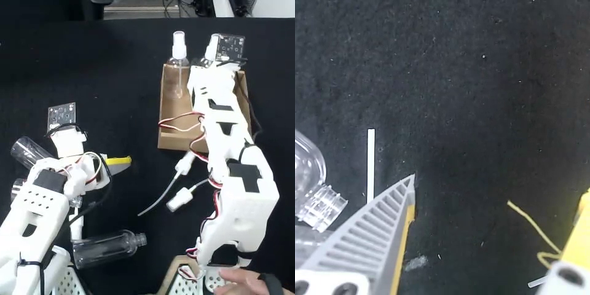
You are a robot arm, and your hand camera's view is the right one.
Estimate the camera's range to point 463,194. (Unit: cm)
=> It's 18.1 cm away.
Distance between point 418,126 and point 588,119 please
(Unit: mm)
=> They're about 122 mm apart.
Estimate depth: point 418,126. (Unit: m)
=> 0.177 m from the camera.
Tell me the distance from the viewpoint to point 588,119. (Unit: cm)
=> Depth: 19.7 cm.
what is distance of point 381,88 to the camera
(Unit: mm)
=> Looks like 174 mm.
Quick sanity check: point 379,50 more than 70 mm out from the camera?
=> Yes.
